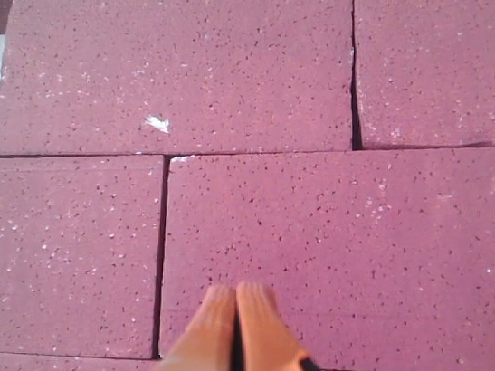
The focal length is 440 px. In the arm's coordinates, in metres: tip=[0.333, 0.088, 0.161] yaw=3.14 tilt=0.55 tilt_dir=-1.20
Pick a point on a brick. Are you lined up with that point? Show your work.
Brick: pixel (393, 253)
Where the gripper would land: (285, 292)
Error right in the image: about 0.057 m
Error up in the image: about 0.021 m
Image right, in the arm's axes = (cos(yaw), sin(yaw)) = (cos(3.14), sin(3.14)) = (-1.000, 0.002)
Image up, in the arm's axes = (-sin(yaw), cos(yaw)) = (-0.002, -1.000)
Move = error right * image right + error up * image up = 0.057 * (-1.000, 0.002) + 0.021 * (-0.002, -1.000) = (-0.057, -0.021) m
New position = tip + move = (0.333, 0.088) + (-0.057, -0.021) = (0.276, 0.067) m
Distance to move = sqrt((-0.057)^2 + (-0.021)^2) = 0.061 m
Lined up (within 0.02 m)? 0.061 >= 0.02, so no
